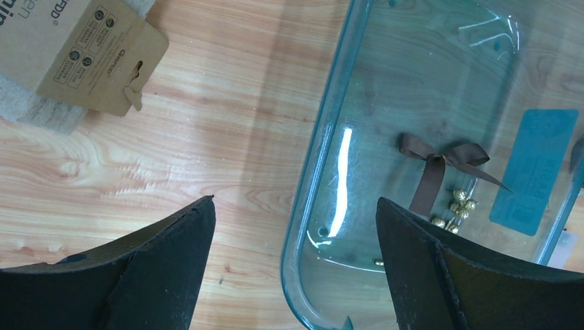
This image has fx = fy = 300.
(1) Suppose a person claims the cardboard-labelled pack is closer to the lens than the brown bow. Is that person right or wrong?
Solution: right
(2) From the middle of the image, which direction, left or right, should a sideways sweep go so that it meets the brown bow on its way to the border?
Solution: right
(3) If y increases upward from the bottom of the image, is the y of the glittery gold ball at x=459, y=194 minus the y of the cardboard-labelled pack positive or negative?
Solution: negative
(4) As the camera sees it, on which side, left or right, is the glittery gold ball free to be touched without a sideways swipe also catching the cardboard-labelled pack?
Solution: right
(5) If the box drawn around the brown bow is expanded until it covers the cardboard-labelled pack too, which vertical edge of the box stays where it was, the right or left one?
Solution: right
(6) To stretch a string straight from the camera to one object, which needs the shorter string, the cardboard-labelled pack or the glittery gold ball?
Solution: the cardboard-labelled pack
